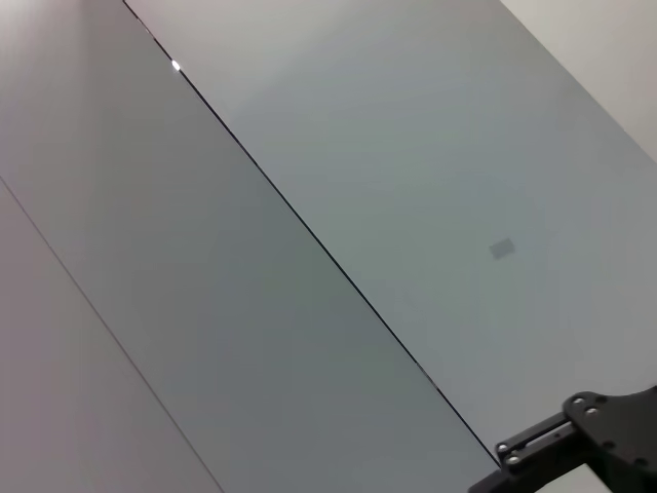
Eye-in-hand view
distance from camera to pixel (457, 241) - 84.6 cm.
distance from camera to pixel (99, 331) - 58.0 cm.
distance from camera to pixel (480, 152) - 82.3 cm.
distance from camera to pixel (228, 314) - 70.2 cm.
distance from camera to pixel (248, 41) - 93.7 cm.
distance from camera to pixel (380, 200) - 88.3 cm.
